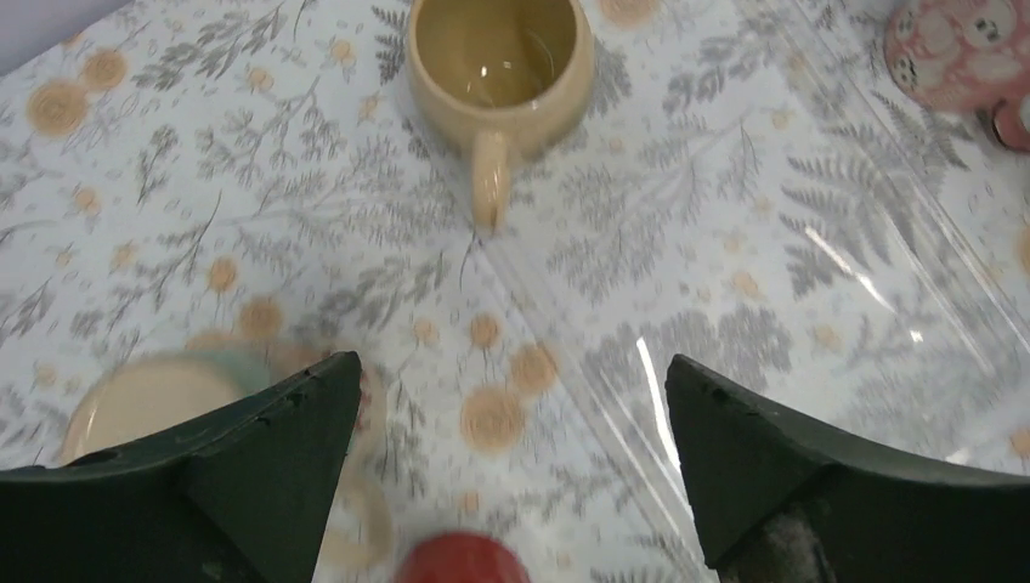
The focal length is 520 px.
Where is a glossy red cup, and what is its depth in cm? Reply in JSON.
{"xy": [459, 558], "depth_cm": 28.1}
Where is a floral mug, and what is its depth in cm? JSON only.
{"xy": [956, 43], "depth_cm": 28.9}
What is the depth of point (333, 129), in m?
0.341
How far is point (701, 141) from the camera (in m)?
0.335
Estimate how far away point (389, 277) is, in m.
0.332
